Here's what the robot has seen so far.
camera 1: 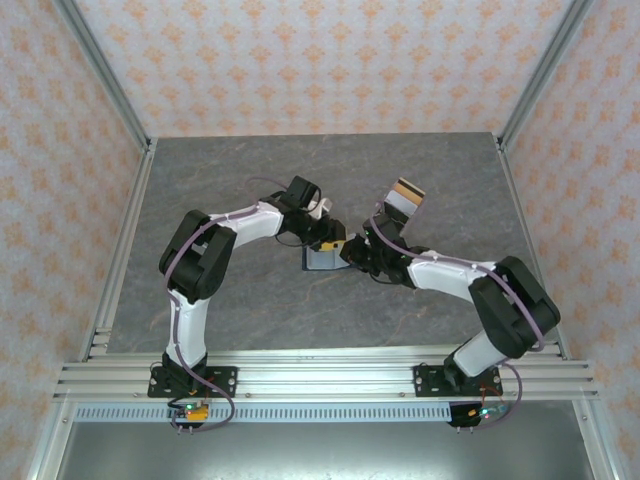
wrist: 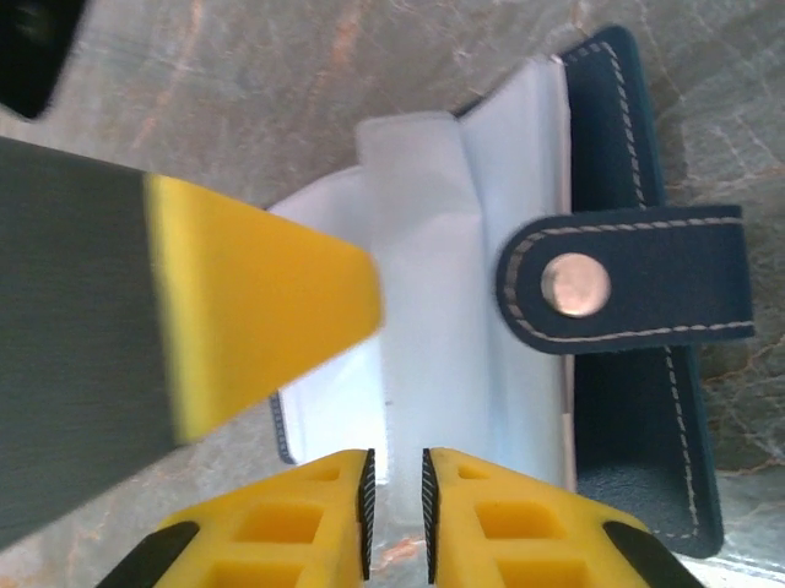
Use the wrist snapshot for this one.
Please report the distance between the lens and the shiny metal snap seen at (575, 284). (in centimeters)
8.7 cm
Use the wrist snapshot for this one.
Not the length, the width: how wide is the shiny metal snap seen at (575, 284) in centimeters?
1.2 cm
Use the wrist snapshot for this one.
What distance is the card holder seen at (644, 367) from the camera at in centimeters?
9.8 cm
